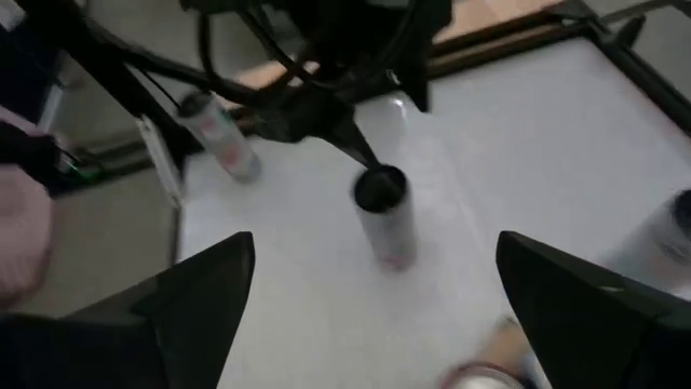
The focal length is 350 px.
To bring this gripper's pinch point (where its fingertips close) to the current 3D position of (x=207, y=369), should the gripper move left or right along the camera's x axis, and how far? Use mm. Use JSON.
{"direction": "left", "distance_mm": 40}

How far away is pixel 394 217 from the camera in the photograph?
1.073 feet

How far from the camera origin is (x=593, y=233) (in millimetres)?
415

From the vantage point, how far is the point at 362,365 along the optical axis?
0.399 meters

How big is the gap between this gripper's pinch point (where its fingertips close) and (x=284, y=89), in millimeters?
162

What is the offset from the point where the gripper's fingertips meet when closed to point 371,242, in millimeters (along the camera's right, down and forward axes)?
(20, 36, 278)

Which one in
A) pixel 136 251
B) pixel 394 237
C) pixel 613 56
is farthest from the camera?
pixel 136 251

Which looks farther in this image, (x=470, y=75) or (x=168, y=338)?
(x=470, y=75)

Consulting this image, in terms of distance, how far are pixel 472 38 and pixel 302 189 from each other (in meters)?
0.398

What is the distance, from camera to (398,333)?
40.8 centimetres

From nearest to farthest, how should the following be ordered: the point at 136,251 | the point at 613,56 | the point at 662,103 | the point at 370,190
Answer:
the point at 370,190 → the point at 662,103 → the point at 613,56 → the point at 136,251

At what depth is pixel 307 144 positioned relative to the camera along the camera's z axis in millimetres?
596

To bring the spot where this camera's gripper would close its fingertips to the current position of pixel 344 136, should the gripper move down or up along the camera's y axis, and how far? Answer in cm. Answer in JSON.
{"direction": "up", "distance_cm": 5.7}

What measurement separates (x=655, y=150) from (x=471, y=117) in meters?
0.234

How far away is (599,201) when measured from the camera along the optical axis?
433 millimetres

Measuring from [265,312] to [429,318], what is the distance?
0.680 ft

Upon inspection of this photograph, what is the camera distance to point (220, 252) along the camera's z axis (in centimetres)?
8.8

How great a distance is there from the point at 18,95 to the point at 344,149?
281.2cm

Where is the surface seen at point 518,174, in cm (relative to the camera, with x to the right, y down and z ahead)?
(23.6, -2.5, 47.6)

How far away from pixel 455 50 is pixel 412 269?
404mm

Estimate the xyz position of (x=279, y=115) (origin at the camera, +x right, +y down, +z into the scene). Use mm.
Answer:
(-39, -46, 212)

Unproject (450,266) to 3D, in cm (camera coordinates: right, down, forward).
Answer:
(13.1, 9.0, 43.4)

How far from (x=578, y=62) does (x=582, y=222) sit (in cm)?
28.5

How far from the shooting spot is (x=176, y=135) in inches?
24.48

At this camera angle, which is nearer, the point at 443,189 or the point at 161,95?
the point at 443,189

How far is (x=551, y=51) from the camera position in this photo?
0.577 meters
